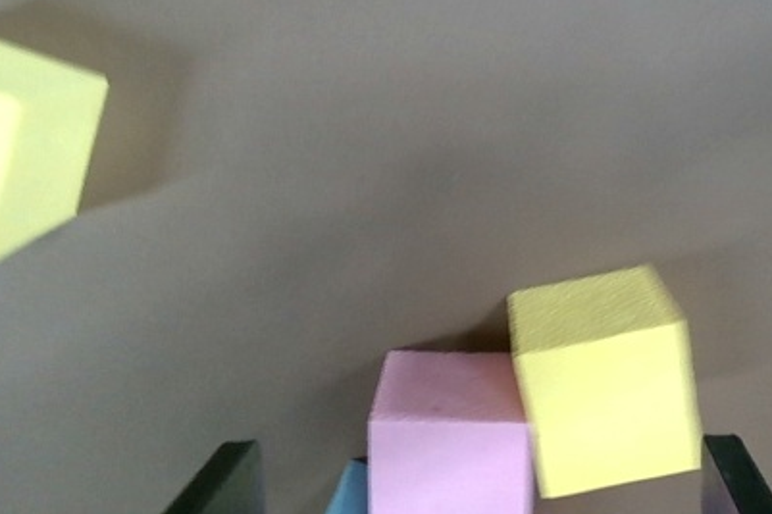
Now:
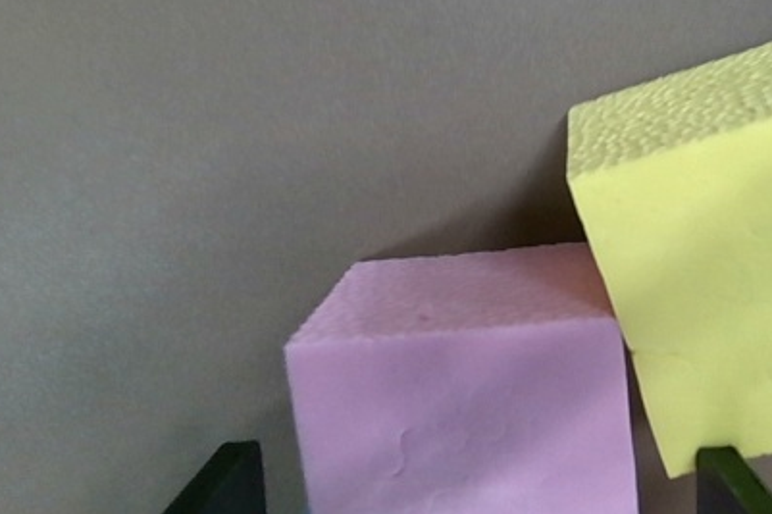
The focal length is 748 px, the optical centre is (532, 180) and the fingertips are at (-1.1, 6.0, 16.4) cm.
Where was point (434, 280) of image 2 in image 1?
[437, 374]
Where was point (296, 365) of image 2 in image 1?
[369, 434]
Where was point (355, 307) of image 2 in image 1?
[398, 392]
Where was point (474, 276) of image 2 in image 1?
[458, 375]
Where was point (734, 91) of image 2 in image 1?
[596, 310]
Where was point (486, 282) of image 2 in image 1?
[465, 381]
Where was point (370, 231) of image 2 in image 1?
[398, 338]
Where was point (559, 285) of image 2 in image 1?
[496, 394]
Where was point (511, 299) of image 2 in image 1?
[479, 399]
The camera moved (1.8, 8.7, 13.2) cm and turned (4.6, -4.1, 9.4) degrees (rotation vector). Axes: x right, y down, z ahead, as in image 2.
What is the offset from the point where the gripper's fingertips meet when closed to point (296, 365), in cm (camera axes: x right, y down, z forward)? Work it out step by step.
Match in image 1: (369, 434)
Lens distortion: small
Corrected for the turn = (369, 434) rotated by (-4.6, 4.1, -9.4) degrees = (469, 519)
Shift in x = 469 - 296 = 173 px
Pixels from centre = 469 - 532 = -63 px
Depth = (focal length * move right - pixels from centre * move ahead) / shift = (748 * 1.8 - (-63) * 13.2) / 173 = (1346.4 - (-831.6)) / 173 = 2178 / 173 = 12.6 cm
Right of the camera = (x - centre x) * depth / focal length = (296 - 532) * 12.6 / 748 = -4.0 cm
Down from the camera = (y - centre y) * depth / focal length = (365 - 180) * 12.6 / 748 = 3.1 cm
From the fingertips = (right, down, depth) - fingertips = (-4.0, 3.1, 12.6) - (-1.1, 6.0, 16.4) = (-2.9, -2.9, -3.8) cm
Between the fingers? no
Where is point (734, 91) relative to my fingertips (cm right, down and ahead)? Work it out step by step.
Match in image 1: (596, 310)
Lens distortion: small
Corrected for the turn = (596, 310) rotated by (-4.6, 4.1, -9.4) degrees = (678, 357)
Shift in y = 357 - 91 = 266 px
Pixels from centre = 357 - 180 = 177 px
Depth = (focal length * move down - pixels from centre * move ahead) / shift = (748 * 8.7 - 177 * 13.2) / 266 = (6507.6 - 2336.4) / 266 = 4171.2 / 266 = 15.7 cm
Right of the camera = (x - centre x) * depth / focal length = (734 - 532) * 15.7 / 748 = 4.2 cm
Down from the camera = (y - centre y) * depth / focal length = (91 - 180) * 15.7 / 748 = -1.9 cm
From the fingertips = (right, down, depth) - fingertips = (4.2, -1.9, 15.7) - (-1.1, 6.0, 16.4) = (5.3, -7.9, -0.7) cm
Between the fingers? no
